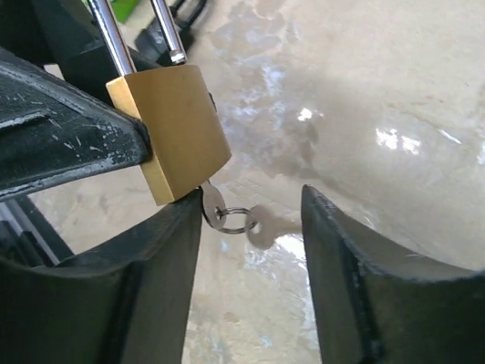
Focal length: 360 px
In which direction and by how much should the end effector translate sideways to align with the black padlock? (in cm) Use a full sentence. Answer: The off-center distance of the black padlock from the gripper centerline is 9.6 cm left.
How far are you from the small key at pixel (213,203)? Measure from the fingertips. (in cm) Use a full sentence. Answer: The separation between the fingertips and the small key at pixel (213,203) measures 1.7 cm.
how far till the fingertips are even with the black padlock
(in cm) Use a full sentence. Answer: The fingertips would draw level with the black padlock after a forward move of 21.3 cm.
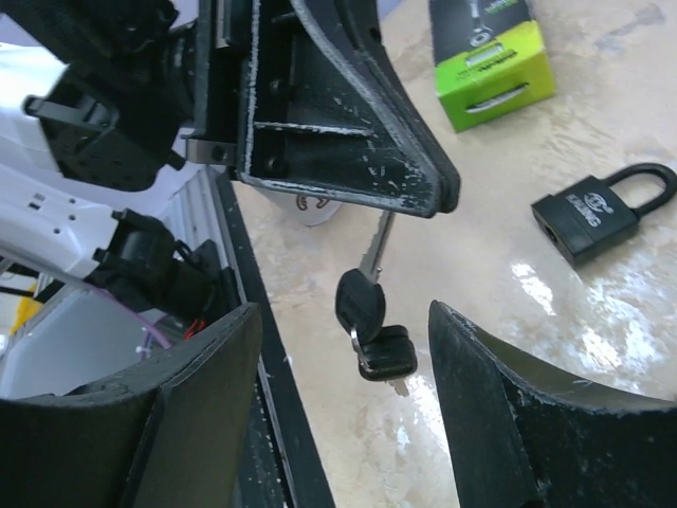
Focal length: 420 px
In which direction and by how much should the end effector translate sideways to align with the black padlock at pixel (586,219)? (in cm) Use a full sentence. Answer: The off-center distance of the black padlock at pixel (586,219) from the gripper centerline is 16.6 cm right.
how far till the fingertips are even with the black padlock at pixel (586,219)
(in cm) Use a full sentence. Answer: The fingertips would draw level with the black padlock at pixel (586,219) after a forward move of 12.1 cm.
